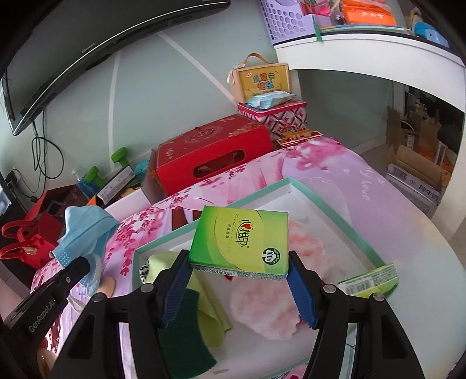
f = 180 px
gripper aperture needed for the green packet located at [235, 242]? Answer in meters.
0.062 meters
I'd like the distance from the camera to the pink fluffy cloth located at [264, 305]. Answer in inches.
5.6 inches
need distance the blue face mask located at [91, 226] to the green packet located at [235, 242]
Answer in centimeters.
13.6 centimeters
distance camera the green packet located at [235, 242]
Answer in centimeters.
11.2 centimeters
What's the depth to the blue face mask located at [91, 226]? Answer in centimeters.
12.6 centimeters
